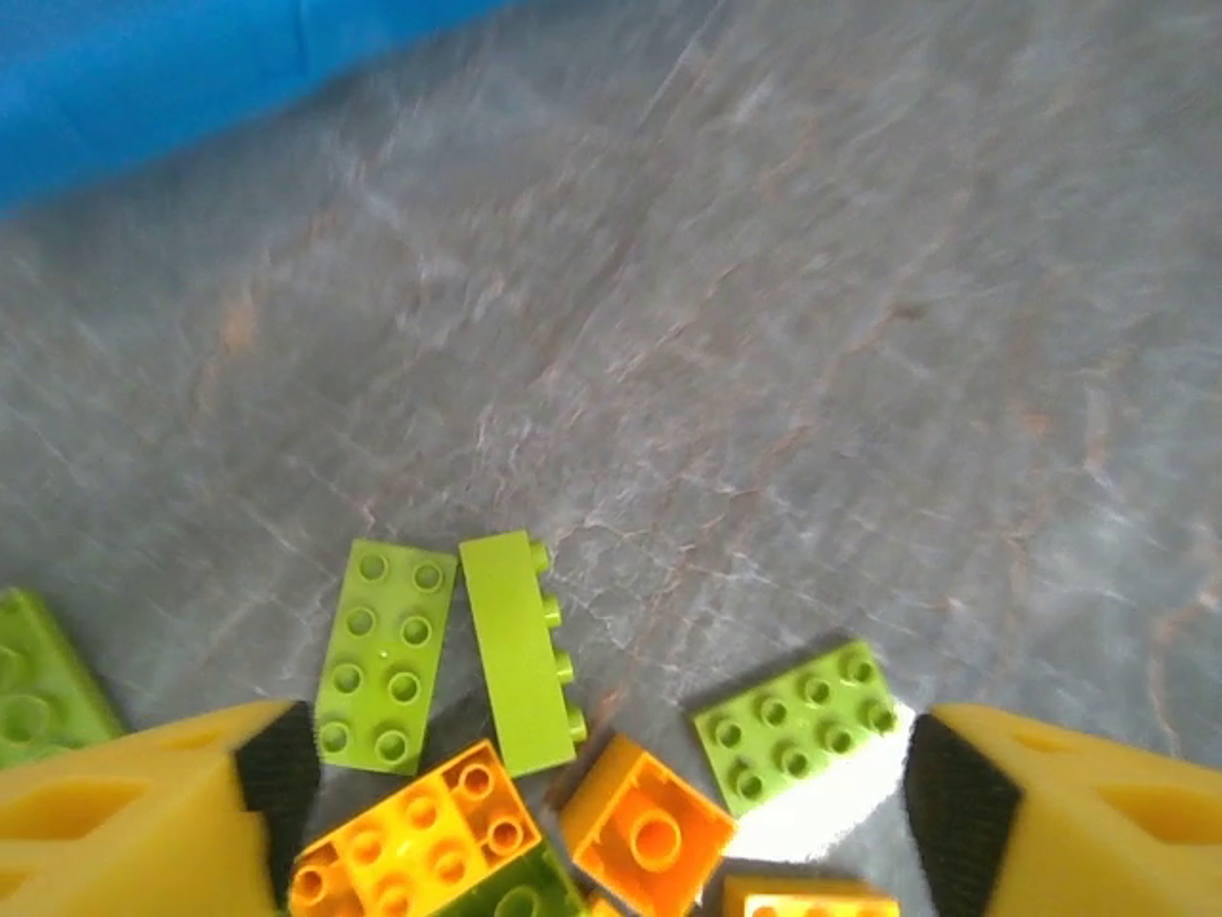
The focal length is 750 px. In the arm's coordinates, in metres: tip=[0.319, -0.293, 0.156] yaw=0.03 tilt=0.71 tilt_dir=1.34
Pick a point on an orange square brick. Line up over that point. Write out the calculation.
Orange square brick: at (648, 828)
Going straight down, the gripper lands at: (527, 684)
Error right in the image ≈ 0.032 m
Error up in the image ≈ -0.038 m
Image right, in the arm's axes = (cos(yaw), sin(yaw)) = (cos(0.03), sin(0.03)) = (1.000, 0.030)
Image up, in the arm's axes = (-sin(yaw), cos(yaw)) = (-0.030, 1.000)
Move = error right * image right + error up * image up = 0.032 * (1.000, 0.030) + (-0.038) * (-0.030, 1.000) = (0.033, -0.037) m
Target = tip + move = (0.319, -0.293) + (0.033, -0.037) = (0.352, -0.330) m
Length of the move = sqrt(0.033^2 + (-0.037)^2) = 0.050 m
Lined up to begin with (within 0.02 m)? 0.050 >= 0.02, so no
